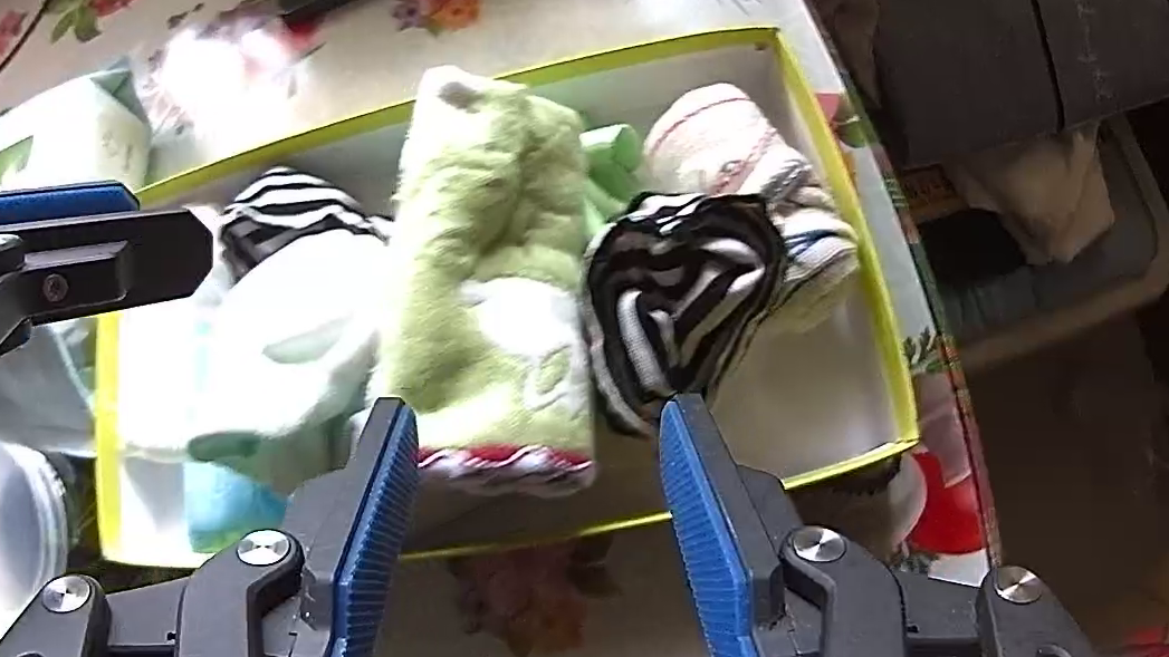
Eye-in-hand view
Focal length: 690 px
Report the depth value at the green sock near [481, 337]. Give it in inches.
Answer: Looks like 6.5 in.
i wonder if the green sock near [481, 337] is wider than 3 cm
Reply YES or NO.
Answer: YES
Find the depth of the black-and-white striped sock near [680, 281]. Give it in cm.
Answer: About 18.0 cm from the camera.
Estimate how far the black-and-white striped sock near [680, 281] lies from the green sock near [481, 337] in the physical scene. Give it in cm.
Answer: approx 5.5 cm
